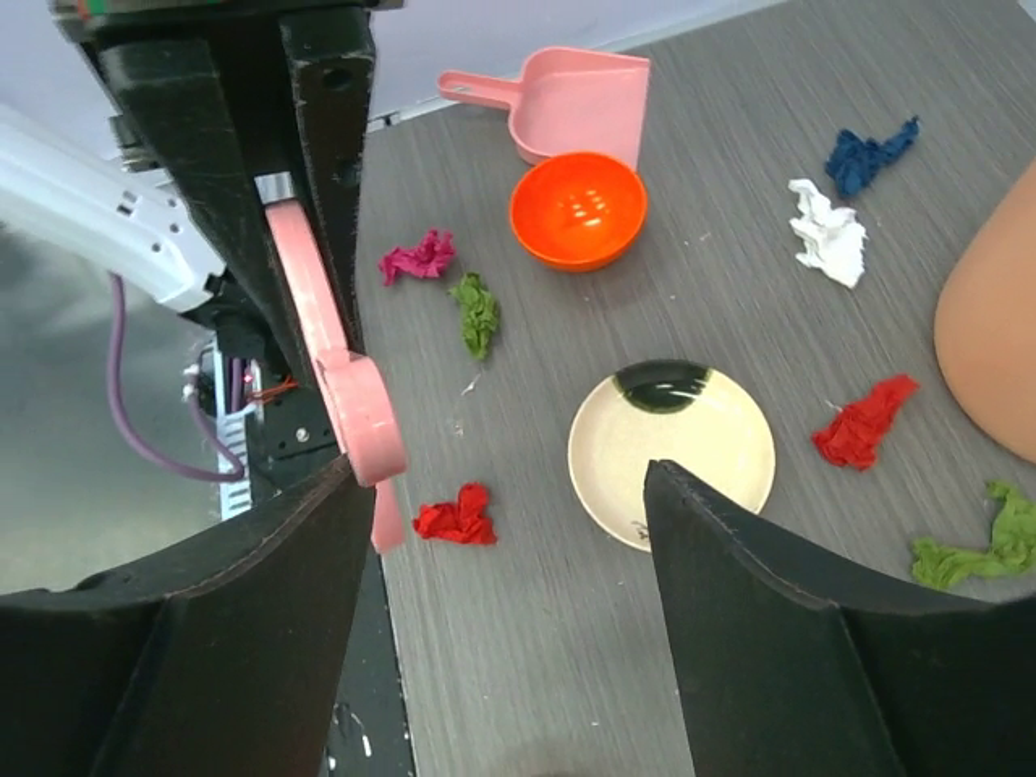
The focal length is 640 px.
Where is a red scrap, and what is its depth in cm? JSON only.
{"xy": [850, 441], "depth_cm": 45.4}
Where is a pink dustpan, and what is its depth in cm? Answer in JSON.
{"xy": [577, 97], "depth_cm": 63.7}
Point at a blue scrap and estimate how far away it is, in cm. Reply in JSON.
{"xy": [858, 161], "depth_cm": 53.4}
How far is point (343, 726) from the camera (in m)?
0.45
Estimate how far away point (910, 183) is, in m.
0.54
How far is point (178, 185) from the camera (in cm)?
16.4
